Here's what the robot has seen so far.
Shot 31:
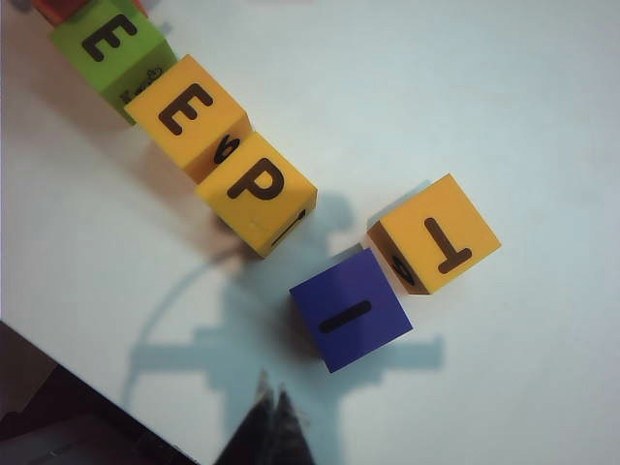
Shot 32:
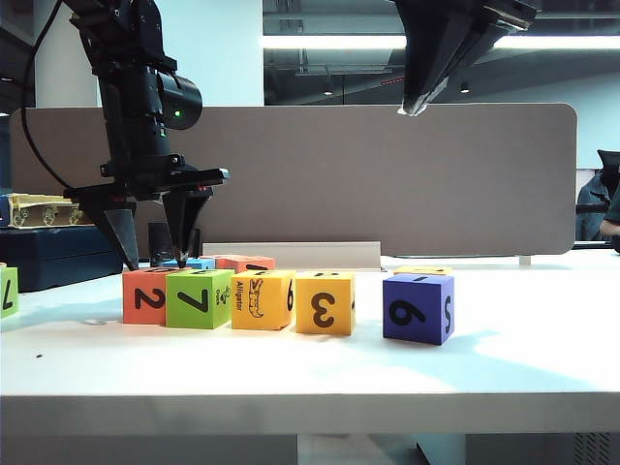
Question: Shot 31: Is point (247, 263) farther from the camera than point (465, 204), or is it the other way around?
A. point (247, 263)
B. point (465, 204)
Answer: A. point (247, 263)

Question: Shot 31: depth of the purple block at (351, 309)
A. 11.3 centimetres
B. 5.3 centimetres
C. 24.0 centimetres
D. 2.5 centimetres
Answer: C. 24.0 centimetres

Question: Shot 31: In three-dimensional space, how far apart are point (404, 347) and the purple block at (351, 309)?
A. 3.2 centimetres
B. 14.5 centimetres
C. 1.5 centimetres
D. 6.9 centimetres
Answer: D. 6.9 centimetres

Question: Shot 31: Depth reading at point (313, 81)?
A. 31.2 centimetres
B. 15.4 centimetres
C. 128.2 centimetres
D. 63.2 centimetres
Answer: A. 31.2 centimetres

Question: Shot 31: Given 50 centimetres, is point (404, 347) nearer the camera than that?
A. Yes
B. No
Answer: A. Yes

